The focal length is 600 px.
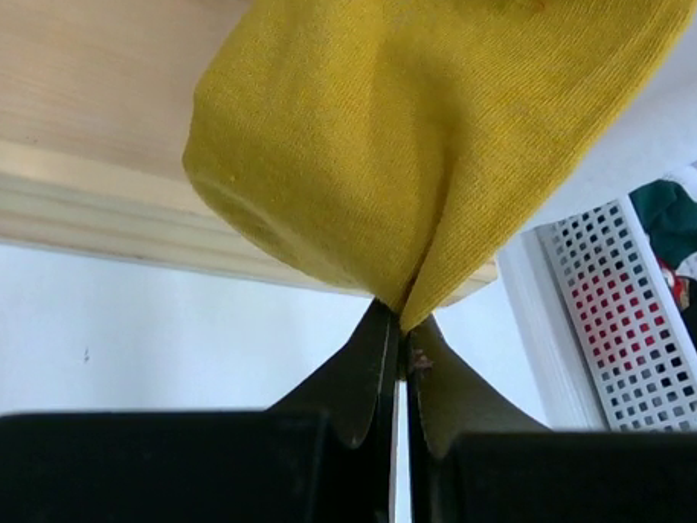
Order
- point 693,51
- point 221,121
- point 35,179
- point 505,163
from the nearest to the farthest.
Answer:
point 505,163 → point 221,121 → point 35,179 → point 693,51

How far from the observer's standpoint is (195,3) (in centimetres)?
39.7

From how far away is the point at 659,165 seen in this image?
26.6 cm

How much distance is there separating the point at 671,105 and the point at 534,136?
0.196 metres

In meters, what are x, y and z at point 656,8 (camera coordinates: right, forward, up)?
(0.055, 0.099, 0.045)

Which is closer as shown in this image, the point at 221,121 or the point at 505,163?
the point at 505,163

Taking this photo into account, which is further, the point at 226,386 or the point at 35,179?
the point at 226,386

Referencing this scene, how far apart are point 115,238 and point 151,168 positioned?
59 mm

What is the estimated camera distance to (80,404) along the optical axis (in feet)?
0.832

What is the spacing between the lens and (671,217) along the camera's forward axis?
0.530 metres

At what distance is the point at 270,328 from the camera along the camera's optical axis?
0.326 meters

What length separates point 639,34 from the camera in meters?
0.101

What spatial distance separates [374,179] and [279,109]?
24mm

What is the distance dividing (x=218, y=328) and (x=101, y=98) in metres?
0.137

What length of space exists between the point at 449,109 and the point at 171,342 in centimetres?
21.6

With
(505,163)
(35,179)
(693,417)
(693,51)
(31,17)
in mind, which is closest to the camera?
(505,163)

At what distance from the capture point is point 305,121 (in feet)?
0.385

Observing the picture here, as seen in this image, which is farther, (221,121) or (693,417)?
(693,417)

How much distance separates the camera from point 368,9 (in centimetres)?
11.8

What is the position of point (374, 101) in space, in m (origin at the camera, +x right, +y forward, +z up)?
(0.005, 0.118, 0.032)

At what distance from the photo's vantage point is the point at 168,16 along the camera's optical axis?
0.377 metres

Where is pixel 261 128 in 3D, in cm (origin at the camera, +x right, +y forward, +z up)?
(-1.7, 12.1, 2.7)
